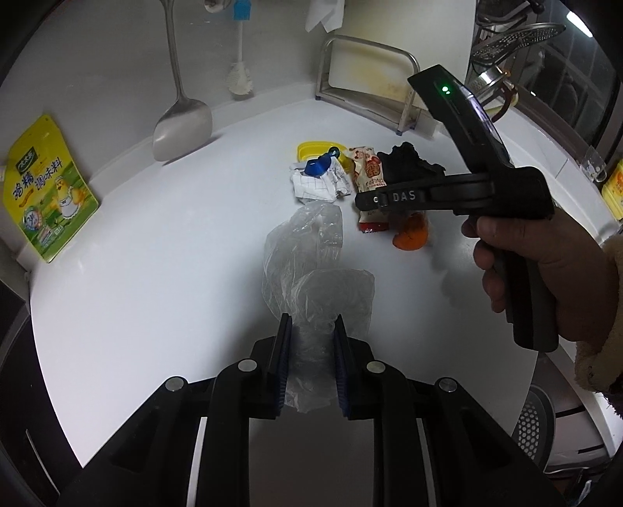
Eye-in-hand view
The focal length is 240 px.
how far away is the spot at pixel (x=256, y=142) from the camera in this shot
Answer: 33 centimeters
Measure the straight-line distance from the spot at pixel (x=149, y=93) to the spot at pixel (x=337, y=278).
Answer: 35 centimeters
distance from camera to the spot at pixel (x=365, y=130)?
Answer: 38 centimeters
